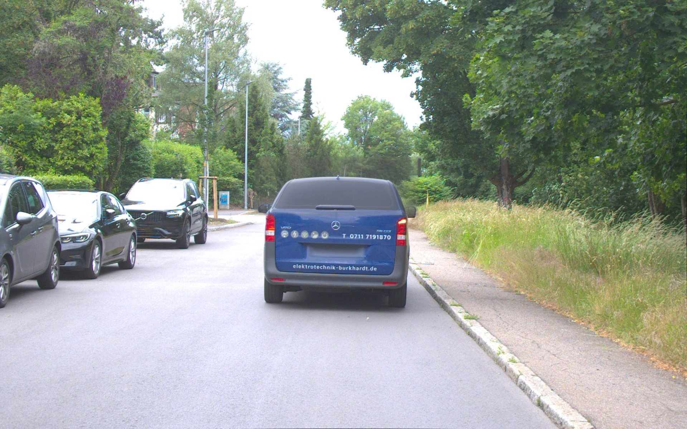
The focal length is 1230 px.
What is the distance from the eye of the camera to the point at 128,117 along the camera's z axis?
54.4 m

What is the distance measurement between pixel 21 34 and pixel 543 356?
128 feet

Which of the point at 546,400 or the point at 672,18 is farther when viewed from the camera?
the point at 672,18

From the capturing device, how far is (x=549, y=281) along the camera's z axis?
17.6 m

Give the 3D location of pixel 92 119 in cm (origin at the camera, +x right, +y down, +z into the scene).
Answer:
(-867, -316, 4276)

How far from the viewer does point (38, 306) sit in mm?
15029

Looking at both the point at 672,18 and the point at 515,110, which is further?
the point at 515,110

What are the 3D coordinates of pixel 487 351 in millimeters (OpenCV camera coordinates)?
(1426, 1366, 11906)

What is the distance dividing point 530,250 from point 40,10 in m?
30.9

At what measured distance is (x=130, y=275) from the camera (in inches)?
814

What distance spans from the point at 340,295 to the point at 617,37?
4526 mm

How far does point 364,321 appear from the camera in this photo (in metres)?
14.4

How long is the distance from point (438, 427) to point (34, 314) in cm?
739

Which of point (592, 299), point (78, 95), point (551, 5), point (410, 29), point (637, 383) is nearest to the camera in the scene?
point (637, 383)

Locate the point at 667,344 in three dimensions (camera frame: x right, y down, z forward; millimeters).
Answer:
(2907, 1190, 10940)

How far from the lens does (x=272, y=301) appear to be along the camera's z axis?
51.1 feet

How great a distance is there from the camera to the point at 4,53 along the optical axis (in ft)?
147

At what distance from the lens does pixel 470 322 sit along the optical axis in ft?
45.9

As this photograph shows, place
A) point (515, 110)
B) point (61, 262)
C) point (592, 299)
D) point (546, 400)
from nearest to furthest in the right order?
point (546, 400) → point (592, 299) → point (61, 262) → point (515, 110)

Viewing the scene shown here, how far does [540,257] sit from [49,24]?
39653 mm

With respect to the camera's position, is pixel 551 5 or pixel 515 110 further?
pixel 515 110

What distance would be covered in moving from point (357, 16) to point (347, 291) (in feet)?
144

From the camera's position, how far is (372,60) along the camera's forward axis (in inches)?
2312
